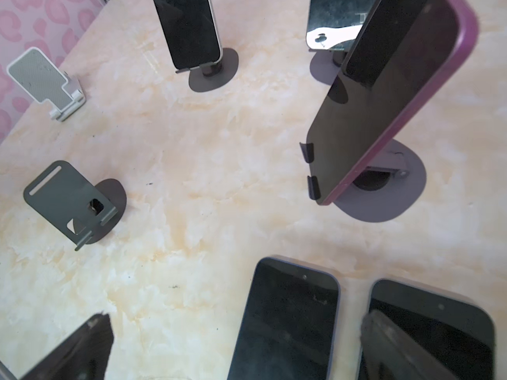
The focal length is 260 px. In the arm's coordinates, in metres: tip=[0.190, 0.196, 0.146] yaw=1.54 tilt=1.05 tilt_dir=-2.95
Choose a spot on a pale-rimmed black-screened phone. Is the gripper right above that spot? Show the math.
Pale-rimmed black-screened phone: pixel (279, 371)
Where the gripper would land: (294, 337)
Error right in the picture ≈ -0.014 m
Error up in the picture ≈ -0.020 m
Picture right, in the arm's axes = (cos(yaw), sin(yaw)) = (cos(1.54), sin(1.54)) = (0.031, 1.000)
Picture up, in the arm's axes = (-sin(yaw), cos(yaw)) = (-1.000, 0.031)
Move = error right * picture right + error up * picture up = -0.014 * (0.031, 1.000) + (-0.020) * (-1.000, 0.031) = (0.020, -0.015) m
Goal = tip + move = (0.190, 0.196) + (0.020, -0.015) = (0.210, 0.181) m
Distance to move = sqrt(0.020^2 + (-0.015)^2) = 0.025 m
Lined up (within 0.02 m)? 0.025 >= 0.02, so no
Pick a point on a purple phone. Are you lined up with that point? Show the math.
Purple phone: pixel (414, 44)
Where the gripper would land: (294, 337)
Error right in the picture ≈ 0.091 m
Error up in the picture ≈ 0.105 m
Picture right, in the arm's axes = (cos(yaw), sin(yaw)) = (cos(1.54), sin(1.54)) = (0.031, 1.000)
Picture up, in the arm's axes = (-sin(yaw), cos(yaw)) = (-1.000, 0.031)
Move = error right * picture right + error up * picture up = 0.091 * (0.031, 1.000) + 0.105 * (-1.000, 0.031) = (-0.102, 0.094) m
Goal = tip + move = (0.190, 0.196) + (-0.102, 0.094) = (0.088, 0.290) m
Distance to move = sqrt((-0.102)^2 + 0.094^2) = 0.139 m
Lined up (within 0.02 m)? 0.139 >= 0.02, so no
